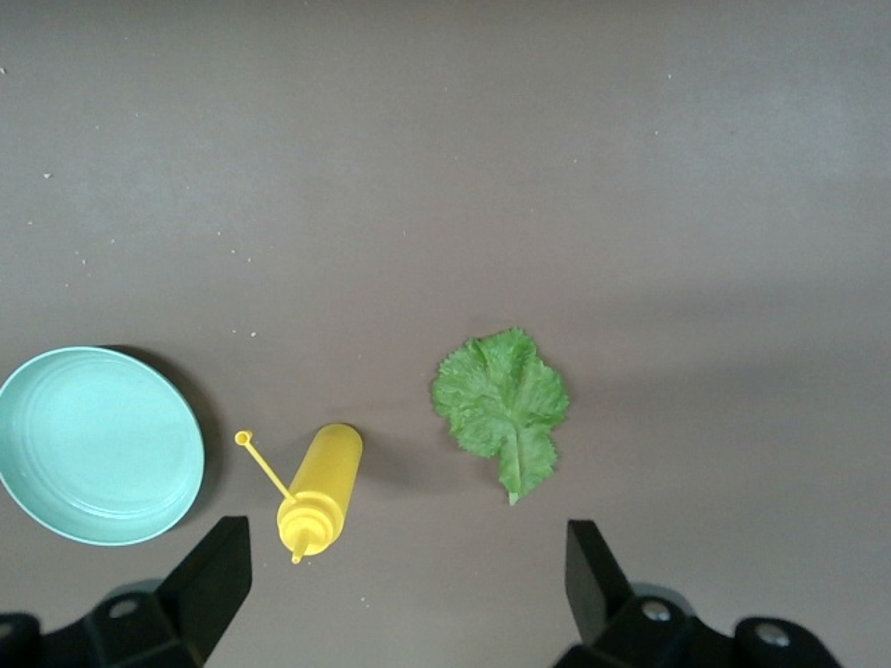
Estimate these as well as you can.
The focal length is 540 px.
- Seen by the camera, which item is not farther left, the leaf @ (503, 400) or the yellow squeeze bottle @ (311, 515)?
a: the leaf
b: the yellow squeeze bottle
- a: the leaf
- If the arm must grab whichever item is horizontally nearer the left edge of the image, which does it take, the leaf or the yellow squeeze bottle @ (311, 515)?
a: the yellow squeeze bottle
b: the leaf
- a: the yellow squeeze bottle
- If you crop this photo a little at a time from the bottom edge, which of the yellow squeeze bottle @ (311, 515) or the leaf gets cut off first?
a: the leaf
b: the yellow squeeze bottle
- b: the yellow squeeze bottle
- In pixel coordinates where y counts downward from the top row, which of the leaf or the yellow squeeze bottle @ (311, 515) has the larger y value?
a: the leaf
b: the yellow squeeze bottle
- b: the yellow squeeze bottle
